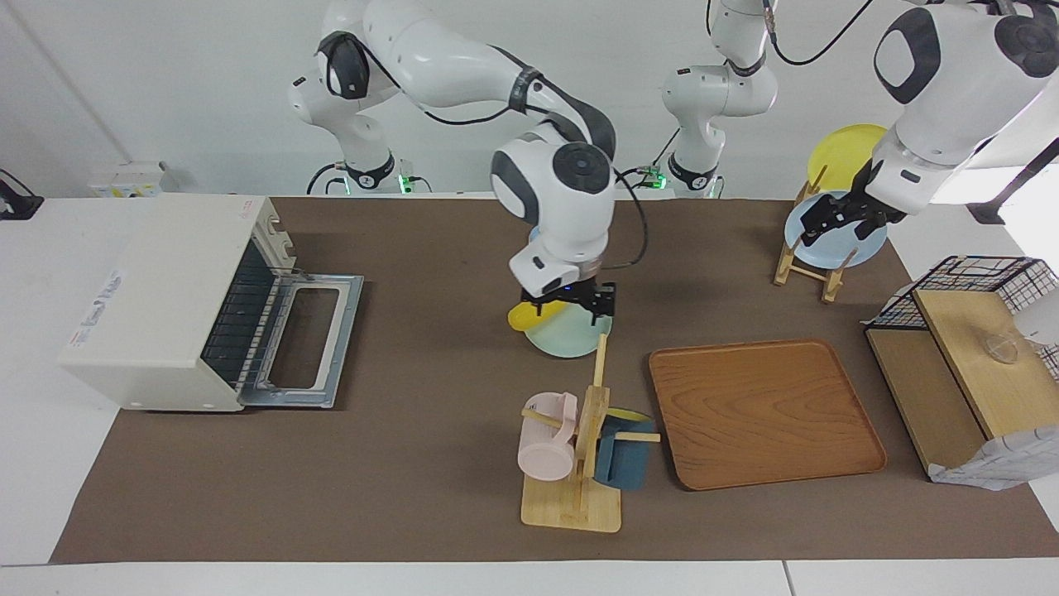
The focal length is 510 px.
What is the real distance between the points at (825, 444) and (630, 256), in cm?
52.8
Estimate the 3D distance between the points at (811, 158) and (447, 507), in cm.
105.7
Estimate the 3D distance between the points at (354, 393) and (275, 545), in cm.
26.7
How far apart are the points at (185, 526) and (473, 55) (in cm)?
84.3
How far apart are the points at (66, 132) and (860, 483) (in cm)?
246.6
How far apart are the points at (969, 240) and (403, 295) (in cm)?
132.1
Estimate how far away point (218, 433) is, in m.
0.894
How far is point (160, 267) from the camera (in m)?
0.842
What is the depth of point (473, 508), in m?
0.827
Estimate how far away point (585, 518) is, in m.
0.811
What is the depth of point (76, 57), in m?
1.532
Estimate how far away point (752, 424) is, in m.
0.913
